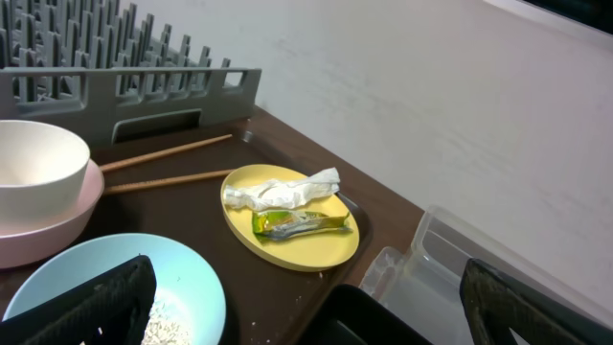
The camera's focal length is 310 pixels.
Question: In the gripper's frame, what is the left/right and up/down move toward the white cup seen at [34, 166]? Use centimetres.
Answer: left 24.1; down 3.9

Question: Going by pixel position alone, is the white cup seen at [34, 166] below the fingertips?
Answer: no

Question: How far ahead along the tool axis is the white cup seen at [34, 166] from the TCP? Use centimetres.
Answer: 17.7

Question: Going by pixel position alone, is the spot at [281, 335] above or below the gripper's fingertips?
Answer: below

